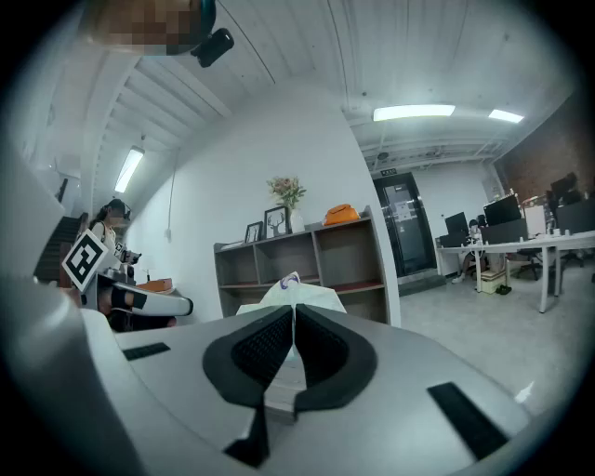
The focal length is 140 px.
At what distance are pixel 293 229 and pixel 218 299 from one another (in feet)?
2.679

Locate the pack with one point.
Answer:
(295,294)

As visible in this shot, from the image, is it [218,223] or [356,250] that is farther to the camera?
[218,223]

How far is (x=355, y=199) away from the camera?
0.688 metres

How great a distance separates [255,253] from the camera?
0.696m

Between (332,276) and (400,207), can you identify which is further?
(400,207)

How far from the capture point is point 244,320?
77mm

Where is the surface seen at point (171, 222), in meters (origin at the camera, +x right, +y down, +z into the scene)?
(-1.466, -0.159, 1.301)

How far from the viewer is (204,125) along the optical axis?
129.9 centimetres

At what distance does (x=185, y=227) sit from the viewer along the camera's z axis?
117.3 centimetres

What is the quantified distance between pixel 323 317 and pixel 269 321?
37 mm

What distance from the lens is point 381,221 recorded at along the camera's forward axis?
634mm

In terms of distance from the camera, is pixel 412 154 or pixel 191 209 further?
pixel 412 154

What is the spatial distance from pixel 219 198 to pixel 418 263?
12.887 ft

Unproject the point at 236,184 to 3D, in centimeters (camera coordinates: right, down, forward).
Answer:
(-46.5, -39.3, 97.8)

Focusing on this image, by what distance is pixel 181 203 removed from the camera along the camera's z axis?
1257mm

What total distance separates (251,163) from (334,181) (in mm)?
640

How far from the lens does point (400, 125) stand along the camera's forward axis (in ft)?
5.324
